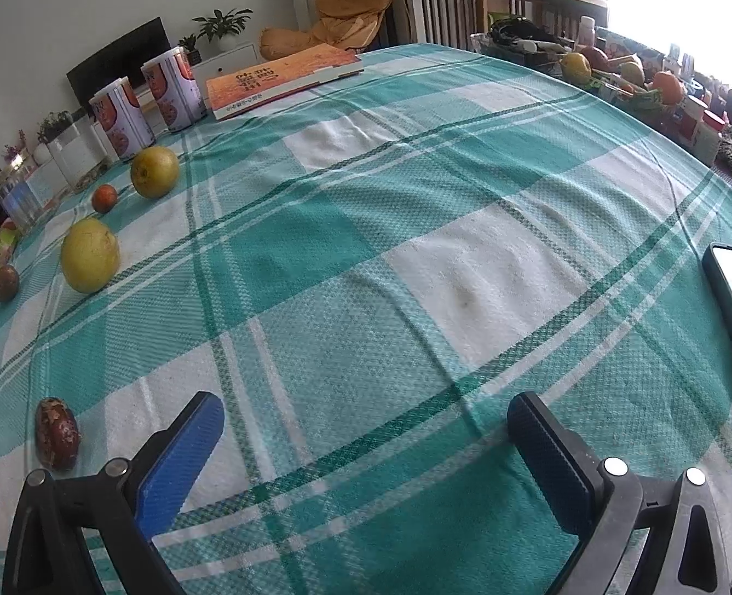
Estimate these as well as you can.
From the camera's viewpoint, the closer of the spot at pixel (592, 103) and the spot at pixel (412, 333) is the spot at pixel (412, 333).
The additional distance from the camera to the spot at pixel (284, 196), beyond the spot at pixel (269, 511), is 0.115 m.
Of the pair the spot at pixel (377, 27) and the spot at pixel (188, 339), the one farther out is the spot at pixel (377, 27).
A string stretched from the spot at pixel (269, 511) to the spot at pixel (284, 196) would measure 0.186 m.
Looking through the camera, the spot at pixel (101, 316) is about 0.178 m away.
